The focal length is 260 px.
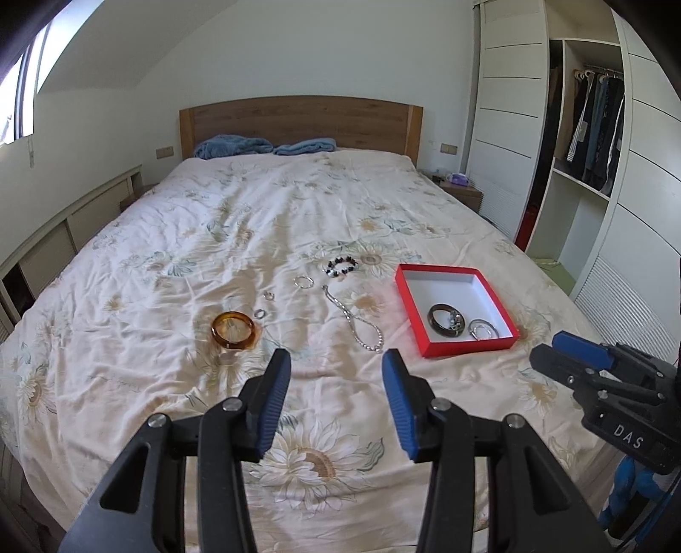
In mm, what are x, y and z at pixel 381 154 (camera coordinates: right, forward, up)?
(287, 1527, 853)

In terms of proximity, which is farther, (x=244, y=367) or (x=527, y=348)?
(x=527, y=348)

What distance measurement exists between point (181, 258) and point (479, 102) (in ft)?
7.73

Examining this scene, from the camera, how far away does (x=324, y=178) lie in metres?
1.19

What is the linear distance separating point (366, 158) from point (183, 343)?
4.905 feet

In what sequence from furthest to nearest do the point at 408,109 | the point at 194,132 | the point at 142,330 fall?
the point at 408,109 → the point at 194,132 → the point at 142,330

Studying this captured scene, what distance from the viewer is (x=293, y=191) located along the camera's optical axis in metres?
1.01

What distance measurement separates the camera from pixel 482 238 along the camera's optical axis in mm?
759

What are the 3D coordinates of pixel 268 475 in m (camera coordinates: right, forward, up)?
(-0.075, 0.222, -0.205)

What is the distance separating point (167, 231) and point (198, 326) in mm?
536

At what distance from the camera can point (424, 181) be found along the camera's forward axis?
140.3 cm

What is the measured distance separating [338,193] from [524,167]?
1.34 m

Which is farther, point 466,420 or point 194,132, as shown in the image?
point 194,132

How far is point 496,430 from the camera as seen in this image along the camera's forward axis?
0.219 feet

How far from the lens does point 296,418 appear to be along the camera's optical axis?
0.30 metres

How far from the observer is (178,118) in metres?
1.43

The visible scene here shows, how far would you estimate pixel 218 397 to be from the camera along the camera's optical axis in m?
0.32

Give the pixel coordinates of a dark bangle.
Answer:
(439, 326)
